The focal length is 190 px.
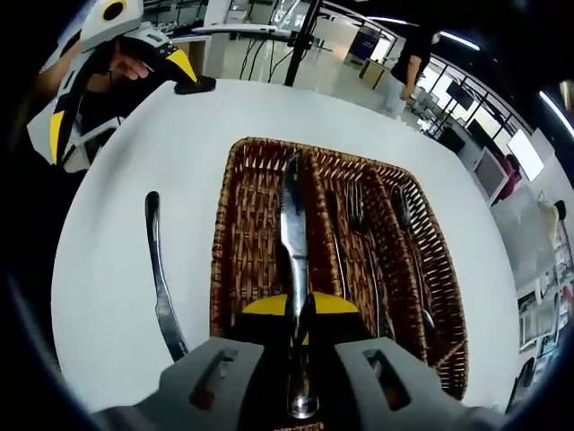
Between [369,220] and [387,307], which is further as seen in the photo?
[369,220]

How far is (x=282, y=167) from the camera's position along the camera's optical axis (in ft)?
0.74

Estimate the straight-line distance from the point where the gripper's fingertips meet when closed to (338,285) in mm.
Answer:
19

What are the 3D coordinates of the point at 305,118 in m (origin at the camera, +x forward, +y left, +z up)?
(0.344, -0.016, 0.177)

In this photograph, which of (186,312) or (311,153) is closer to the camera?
(186,312)

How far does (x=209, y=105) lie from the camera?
29.6 cm

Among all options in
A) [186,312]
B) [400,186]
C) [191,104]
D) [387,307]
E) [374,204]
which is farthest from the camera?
[191,104]

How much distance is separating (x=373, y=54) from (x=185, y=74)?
237.55 inches

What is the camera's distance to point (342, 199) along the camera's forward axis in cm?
23.3

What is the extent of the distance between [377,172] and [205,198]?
0.20 meters

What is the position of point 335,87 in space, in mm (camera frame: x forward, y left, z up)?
(2877, -693, 2192)

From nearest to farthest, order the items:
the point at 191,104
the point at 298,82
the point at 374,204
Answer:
the point at 374,204, the point at 191,104, the point at 298,82

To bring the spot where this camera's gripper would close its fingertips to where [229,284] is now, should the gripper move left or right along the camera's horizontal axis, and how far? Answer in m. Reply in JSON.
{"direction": "left", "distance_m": 0.069}

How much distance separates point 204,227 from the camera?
0.17m

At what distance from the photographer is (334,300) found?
3.68 inches

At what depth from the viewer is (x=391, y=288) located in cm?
17.2

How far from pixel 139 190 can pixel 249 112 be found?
0.763 ft

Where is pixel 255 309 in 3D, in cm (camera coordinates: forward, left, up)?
(8.2, 2.1, -4.9)

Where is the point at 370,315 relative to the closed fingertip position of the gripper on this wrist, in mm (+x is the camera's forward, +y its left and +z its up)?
(31, -62, -51)

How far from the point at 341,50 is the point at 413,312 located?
19.580ft

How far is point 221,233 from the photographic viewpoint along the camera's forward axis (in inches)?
4.79

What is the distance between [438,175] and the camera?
1.371ft

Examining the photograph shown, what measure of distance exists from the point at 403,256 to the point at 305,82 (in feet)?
10.69

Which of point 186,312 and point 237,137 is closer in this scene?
point 186,312

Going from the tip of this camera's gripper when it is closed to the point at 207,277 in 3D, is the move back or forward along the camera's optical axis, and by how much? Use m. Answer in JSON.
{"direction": "forward", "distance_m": 0.020}

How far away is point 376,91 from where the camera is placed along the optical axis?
3.69 m

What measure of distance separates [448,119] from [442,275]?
15.407ft
